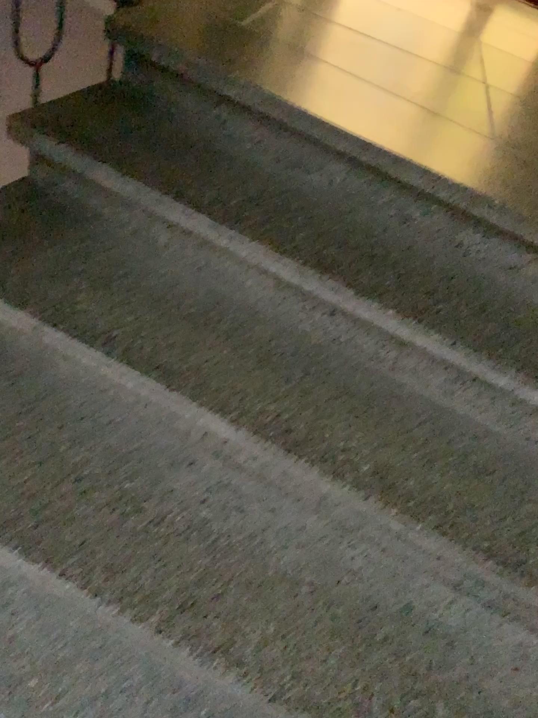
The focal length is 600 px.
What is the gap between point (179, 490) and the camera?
3.61 ft

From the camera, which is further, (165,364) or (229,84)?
(229,84)

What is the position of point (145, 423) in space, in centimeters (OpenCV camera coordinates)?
(-24, 14, 119)

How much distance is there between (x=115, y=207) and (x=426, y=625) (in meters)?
1.02

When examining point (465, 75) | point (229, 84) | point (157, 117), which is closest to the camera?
point (229, 84)

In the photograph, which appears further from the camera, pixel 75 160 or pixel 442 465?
pixel 75 160

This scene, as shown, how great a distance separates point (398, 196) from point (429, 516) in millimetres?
708

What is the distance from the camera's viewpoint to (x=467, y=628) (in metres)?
1.06

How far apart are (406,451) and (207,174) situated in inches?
28.7

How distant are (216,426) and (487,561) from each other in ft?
1.68

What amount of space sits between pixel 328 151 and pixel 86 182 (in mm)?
528

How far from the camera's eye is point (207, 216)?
120cm

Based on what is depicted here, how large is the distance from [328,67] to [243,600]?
1372 millimetres

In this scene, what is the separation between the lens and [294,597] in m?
1.01

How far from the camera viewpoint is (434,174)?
1.28 metres

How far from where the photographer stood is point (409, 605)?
1.07m

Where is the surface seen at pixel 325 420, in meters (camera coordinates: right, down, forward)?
(0.11, 0.13, 1.11)

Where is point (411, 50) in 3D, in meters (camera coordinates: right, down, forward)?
(0.50, -1.05, 2.08)

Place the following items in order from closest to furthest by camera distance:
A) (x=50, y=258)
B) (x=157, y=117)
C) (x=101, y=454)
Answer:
(x=101, y=454) < (x=50, y=258) < (x=157, y=117)

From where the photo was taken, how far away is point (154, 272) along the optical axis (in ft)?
4.16

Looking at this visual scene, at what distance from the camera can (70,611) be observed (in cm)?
105

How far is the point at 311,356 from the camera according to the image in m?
1.23
